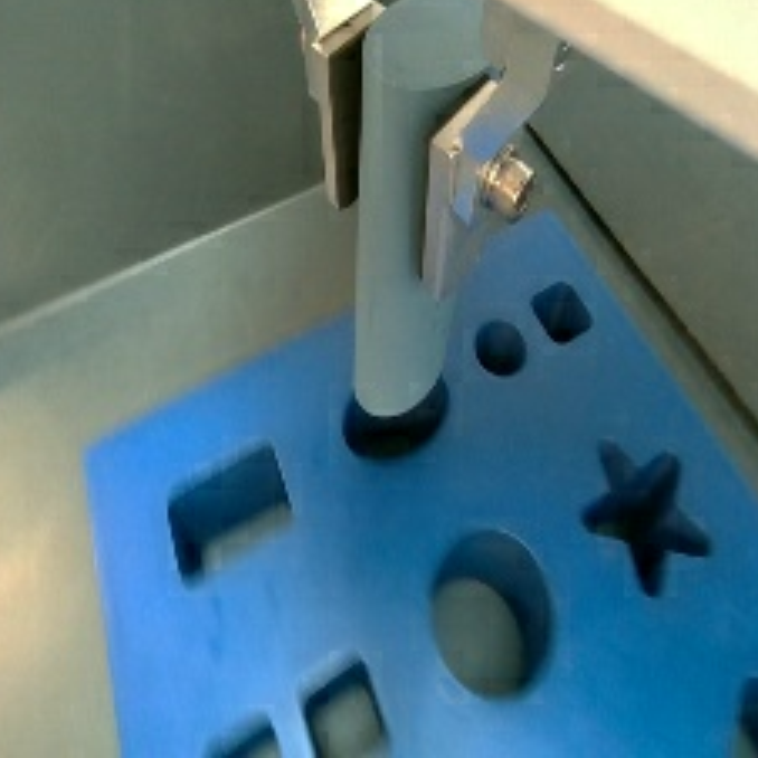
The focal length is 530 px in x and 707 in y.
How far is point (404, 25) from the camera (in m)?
0.128
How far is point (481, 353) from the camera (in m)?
0.241
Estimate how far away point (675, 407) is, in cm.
21.5
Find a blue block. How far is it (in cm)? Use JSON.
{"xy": [209, 655], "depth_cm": 17.6}
